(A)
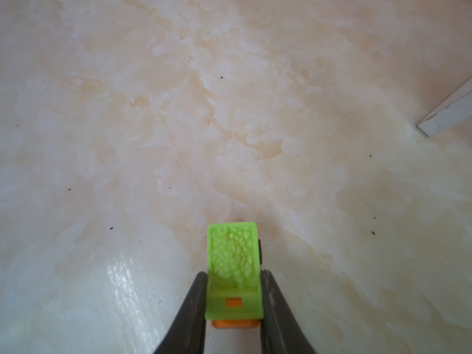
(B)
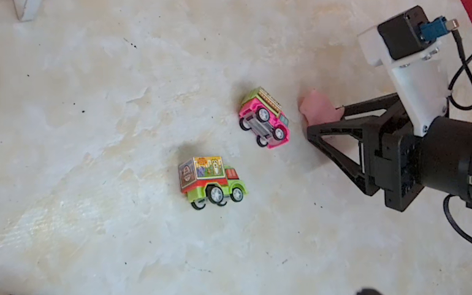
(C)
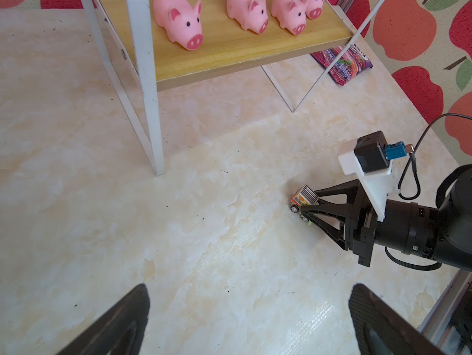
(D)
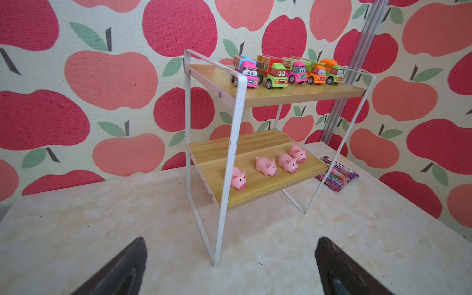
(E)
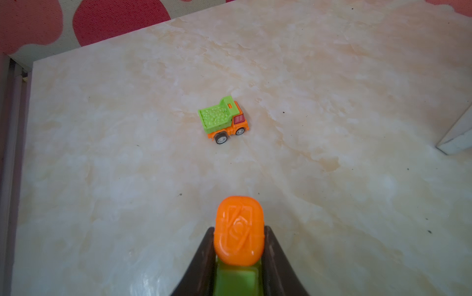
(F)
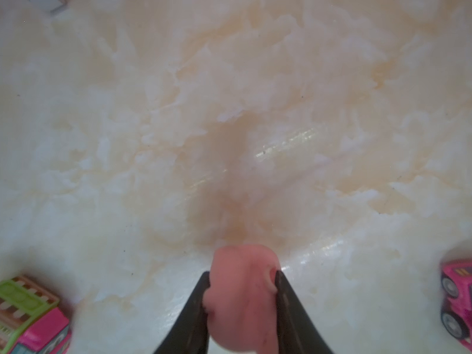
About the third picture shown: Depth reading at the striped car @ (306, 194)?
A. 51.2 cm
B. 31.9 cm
B
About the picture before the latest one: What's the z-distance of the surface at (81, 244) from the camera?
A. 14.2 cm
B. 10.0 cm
A
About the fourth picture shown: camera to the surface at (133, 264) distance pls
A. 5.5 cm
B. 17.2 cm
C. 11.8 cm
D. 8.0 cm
D
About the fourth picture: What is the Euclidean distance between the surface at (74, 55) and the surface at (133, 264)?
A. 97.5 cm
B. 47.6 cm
B
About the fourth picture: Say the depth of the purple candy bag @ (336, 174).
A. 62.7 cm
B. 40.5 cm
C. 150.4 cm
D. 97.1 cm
A
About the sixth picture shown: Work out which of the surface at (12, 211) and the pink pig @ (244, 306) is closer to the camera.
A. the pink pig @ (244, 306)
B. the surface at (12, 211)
A
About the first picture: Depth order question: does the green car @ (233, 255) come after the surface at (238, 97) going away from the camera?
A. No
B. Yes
A
